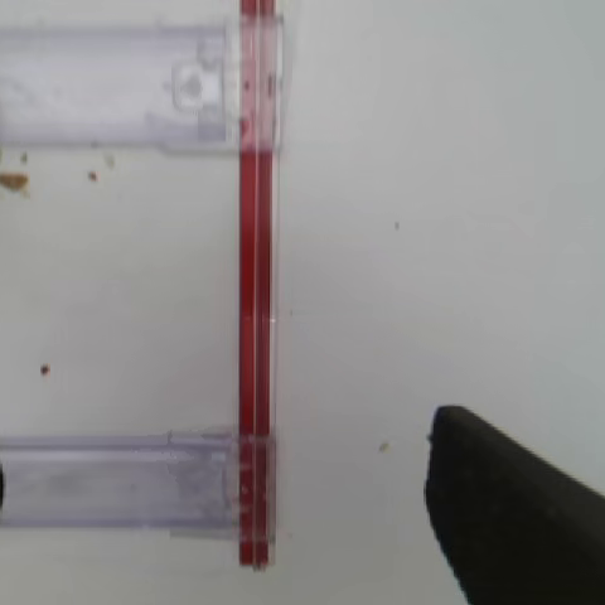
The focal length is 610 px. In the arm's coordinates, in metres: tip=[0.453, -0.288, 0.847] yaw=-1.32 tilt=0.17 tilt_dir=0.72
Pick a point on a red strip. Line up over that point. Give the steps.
Red strip: pixel (256, 251)
Spot straight below the gripper: (232, 326)
Gap right in the image: about 0.006 m
Gap up in the image: about 0.025 m
Image right, in the arm's axes = (cos(yaw), sin(yaw)) = (cos(-1.32), sin(-1.32)) = (0.248, -0.969)
Image up, in the arm's axes = (-sin(yaw), cos(yaw)) = (0.969, 0.248)
Move = gap right * image right + gap up * image up = 0.006 * (0.248, -0.969) + 0.025 * (0.969, 0.248) = (0.026, 0.000) m
Goal = tip + move = (0.453, -0.288) + (0.026, 0.000) = (0.479, -0.288) m
Distance to move = sqrt(0.026^2 + 0.000^2) = 0.026 m
Lined up already (within 0.02 m)? 0.026 >= 0.02, so no
